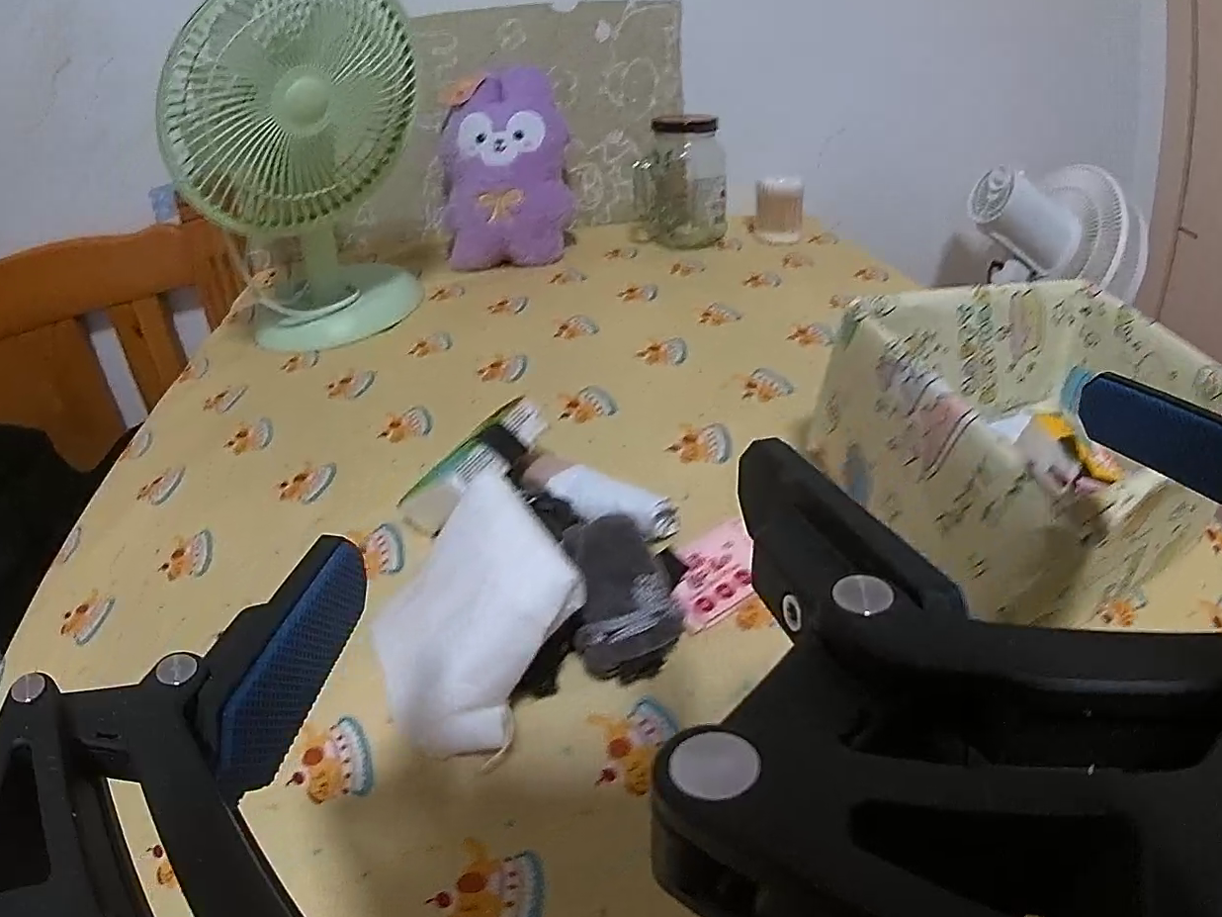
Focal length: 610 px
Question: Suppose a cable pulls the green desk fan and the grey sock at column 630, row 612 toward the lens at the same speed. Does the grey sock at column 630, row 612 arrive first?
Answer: yes

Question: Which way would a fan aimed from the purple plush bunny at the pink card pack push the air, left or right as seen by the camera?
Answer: right

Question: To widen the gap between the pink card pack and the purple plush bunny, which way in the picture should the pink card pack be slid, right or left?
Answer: right

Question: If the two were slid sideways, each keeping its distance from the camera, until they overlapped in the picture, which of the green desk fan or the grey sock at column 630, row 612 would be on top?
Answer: the grey sock

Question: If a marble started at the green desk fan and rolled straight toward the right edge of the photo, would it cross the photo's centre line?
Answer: yes

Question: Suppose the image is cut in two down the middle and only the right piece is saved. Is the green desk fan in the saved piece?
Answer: no

